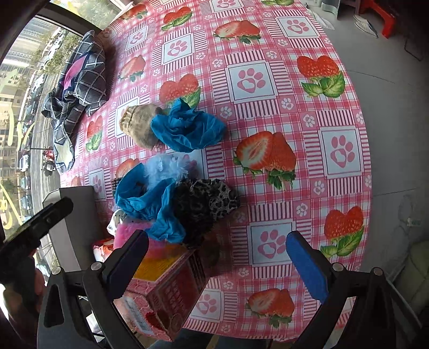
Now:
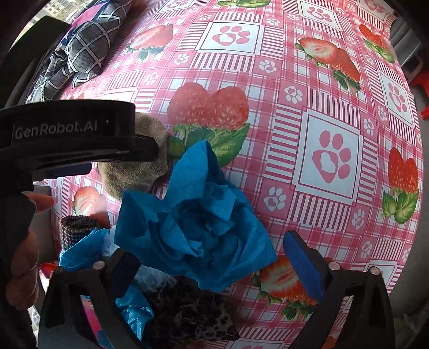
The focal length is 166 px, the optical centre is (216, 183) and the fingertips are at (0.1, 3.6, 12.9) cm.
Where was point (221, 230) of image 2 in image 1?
[192, 118]
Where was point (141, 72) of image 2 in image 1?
[136, 87]
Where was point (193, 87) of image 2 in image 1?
[168, 83]
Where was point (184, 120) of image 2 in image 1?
[169, 99]
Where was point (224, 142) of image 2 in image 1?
[191, 99]
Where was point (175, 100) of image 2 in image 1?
[161, 92]
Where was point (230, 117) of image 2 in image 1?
[190, 88]
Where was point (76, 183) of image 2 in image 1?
[115, 165]
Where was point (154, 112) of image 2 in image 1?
[152, 102]
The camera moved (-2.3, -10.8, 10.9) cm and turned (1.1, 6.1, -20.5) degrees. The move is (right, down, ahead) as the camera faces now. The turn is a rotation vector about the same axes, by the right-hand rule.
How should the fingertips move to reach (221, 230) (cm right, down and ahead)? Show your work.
In image 1: (192, 118)
Lens distortion: too large to triangulate
Estimated depth: about 8.1 cm
Right of the camera = (x - centre x) * depth / focal length = (221 - 216) * 8.1 / 166 = 0.2 cm
Down from the camera = (y - centre y) * depth / focal length = (230 - 183) * 8.1 / 166 = 2.3 cm
Offset = (right, down, depth) - fingertips = (0.2, 2.3, 8.1) - (0.1, 3.6, 12.9) = (0.1, -1.3, -4.8) cm
Would closing now pinch that exact spot? no
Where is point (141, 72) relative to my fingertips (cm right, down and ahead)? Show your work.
In image 1: (136, 87)
Lens distortion: too large to triangulate
Estimated depth: about 15.3 cm
Right of the camera: about -9.0 cm
Down from the camera: about -13.4 cm
Offset = (right, down, depth) - fingertips = (-9.0, -13.4, 15.3) - (0.1, 3.6, 12.9) = (-9.1, -17.0, 2.4) cm
Would closing now pinch that exact spot? no
